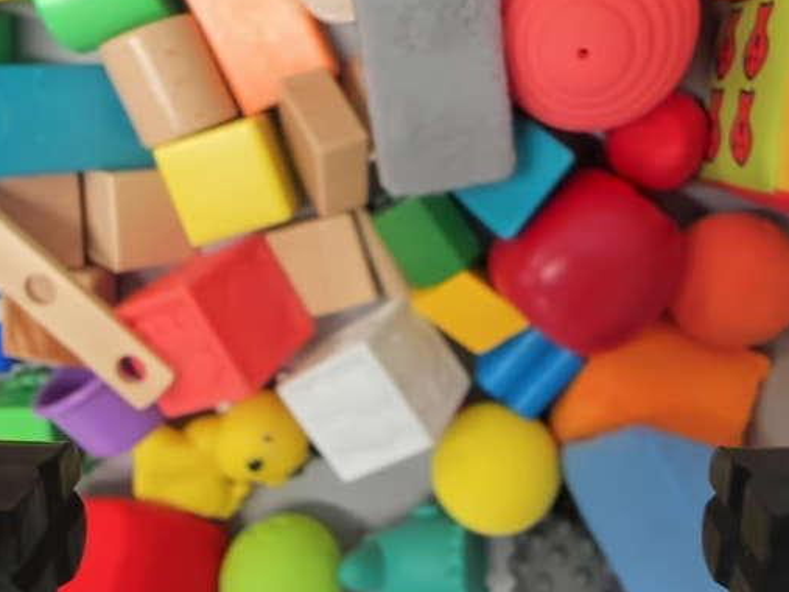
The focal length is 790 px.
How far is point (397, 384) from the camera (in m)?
0.338
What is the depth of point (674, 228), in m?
0.329
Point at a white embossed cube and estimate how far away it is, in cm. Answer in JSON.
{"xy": [378, 388], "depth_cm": 33.8}
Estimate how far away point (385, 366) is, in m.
0.336
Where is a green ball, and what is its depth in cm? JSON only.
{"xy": [279, 583], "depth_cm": 38.1}
